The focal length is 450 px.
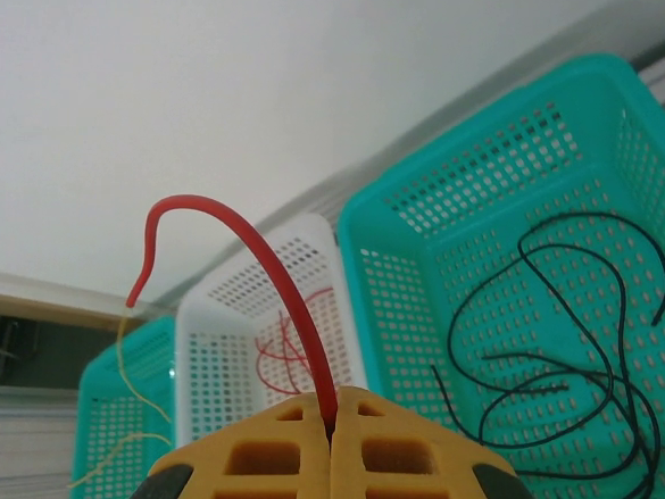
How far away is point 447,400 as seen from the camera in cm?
39.8

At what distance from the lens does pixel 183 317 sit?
570mm

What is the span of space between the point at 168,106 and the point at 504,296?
352 millimetres

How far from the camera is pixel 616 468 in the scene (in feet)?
1.072

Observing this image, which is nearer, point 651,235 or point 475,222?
point 651,235

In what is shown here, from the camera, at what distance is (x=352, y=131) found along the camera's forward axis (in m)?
0.469

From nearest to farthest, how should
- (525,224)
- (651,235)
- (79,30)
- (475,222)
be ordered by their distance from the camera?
(79,30)
(651,235)
(525,224)
(475,222)

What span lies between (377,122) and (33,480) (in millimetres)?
859

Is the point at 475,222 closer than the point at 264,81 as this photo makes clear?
No

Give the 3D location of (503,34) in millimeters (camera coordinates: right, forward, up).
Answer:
(152, 397, 191)

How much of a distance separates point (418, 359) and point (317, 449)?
0.355 m

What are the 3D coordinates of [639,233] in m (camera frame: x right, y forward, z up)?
(0.248, 0.360, 0.013)

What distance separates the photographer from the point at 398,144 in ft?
1.637

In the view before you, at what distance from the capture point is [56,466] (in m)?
0.824

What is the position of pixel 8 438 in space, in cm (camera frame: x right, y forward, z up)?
(-57.7, 78.6, -33.6)

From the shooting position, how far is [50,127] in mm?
398

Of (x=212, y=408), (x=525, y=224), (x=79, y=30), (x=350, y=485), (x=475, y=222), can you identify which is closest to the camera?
(x=350, y=485)

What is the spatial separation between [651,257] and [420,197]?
19.3cm

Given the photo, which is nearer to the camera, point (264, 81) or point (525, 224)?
point (264, 81)

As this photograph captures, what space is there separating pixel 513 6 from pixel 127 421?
758 millimetres

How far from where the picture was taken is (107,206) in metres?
0.507

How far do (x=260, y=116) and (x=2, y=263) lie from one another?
41.9cm

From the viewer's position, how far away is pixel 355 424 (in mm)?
75
